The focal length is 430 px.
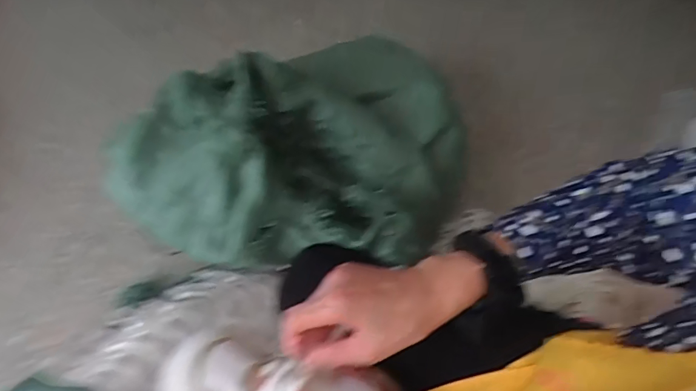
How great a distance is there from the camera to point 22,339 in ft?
2.705

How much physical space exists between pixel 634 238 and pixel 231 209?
561mm

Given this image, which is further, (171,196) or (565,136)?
(565,136)

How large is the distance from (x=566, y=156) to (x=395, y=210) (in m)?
0.556

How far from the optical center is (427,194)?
2.745 ft

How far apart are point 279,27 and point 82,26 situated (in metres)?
0.534

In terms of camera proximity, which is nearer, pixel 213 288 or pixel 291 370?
pixel 291 370

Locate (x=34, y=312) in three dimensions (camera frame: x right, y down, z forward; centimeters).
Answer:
(-60.4, 22.5, 83.2)

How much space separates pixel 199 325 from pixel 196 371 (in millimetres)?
344

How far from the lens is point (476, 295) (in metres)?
0.352

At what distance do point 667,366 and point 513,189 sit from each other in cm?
87.8

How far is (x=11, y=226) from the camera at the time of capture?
1034 mm

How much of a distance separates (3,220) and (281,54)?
2.912 ft

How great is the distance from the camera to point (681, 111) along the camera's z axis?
36.23 inches

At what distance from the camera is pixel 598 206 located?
14.10 inches

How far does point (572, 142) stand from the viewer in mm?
1051

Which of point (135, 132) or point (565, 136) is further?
point (565, 136)

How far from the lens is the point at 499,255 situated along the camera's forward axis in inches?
14.12

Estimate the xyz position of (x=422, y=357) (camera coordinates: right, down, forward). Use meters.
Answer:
(0.070, 0.154, 0.410)

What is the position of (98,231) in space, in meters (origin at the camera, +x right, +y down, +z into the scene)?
(-0.582, 0.084, 1.007)

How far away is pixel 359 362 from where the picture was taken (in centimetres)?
35.3

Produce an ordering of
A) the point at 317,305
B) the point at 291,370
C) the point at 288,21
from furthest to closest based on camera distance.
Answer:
the point at 288,21 → the point at 291,370 → the point at 317,305

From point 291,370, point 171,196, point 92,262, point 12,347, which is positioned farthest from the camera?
point 92,262
